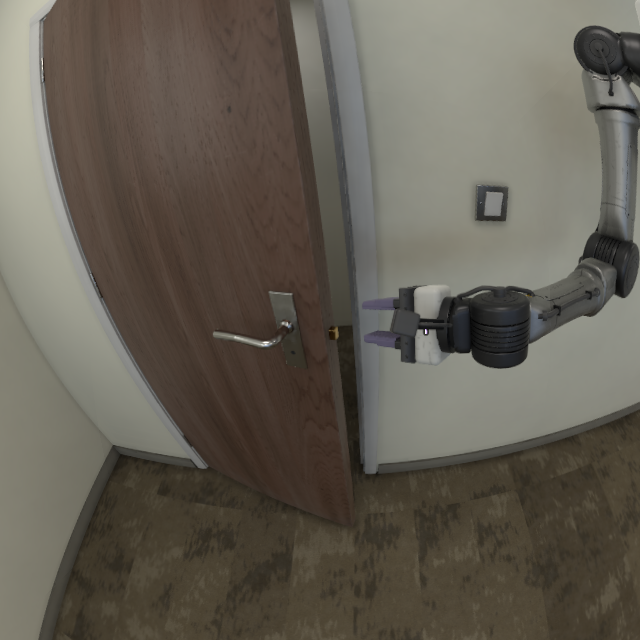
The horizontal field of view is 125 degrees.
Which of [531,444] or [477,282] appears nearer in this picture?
[477,282]

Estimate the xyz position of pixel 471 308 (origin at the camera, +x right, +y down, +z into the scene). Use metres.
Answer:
(0.168, -0.013, 0.295)

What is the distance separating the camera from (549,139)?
445 millimetres

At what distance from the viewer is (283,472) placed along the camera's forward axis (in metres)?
0.874

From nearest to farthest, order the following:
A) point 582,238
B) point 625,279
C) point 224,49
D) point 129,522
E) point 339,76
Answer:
point 224,49 → point 625,279 → point 339,76 → point 582,238 → point 129,522

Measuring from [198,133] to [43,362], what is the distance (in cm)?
138.9

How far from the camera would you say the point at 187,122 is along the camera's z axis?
0.327 m

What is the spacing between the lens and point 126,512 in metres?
1.054

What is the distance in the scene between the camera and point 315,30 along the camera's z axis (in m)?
1.099

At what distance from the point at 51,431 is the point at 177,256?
1302 mm

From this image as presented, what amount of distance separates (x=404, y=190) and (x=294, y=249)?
0.336 m

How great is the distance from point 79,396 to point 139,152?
1.332 m

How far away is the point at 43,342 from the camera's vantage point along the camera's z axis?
35.88 inches

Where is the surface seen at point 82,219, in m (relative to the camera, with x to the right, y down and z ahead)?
(-0.653, -0.276, 0.588)

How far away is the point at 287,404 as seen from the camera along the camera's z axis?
606 mm

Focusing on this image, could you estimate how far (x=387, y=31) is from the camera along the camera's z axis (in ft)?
1.216

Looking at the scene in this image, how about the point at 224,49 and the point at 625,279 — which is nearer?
the point at 224,49

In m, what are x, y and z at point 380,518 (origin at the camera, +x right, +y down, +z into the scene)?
(0.253, 0.830, 1.016)

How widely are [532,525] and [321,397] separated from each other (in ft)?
3.900

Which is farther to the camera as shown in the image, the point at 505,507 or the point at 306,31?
the point at 306,31

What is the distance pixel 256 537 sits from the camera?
99.1cm

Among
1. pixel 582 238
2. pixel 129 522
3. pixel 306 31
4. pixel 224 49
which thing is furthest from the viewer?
pixel 306 31

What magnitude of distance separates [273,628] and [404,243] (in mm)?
1364
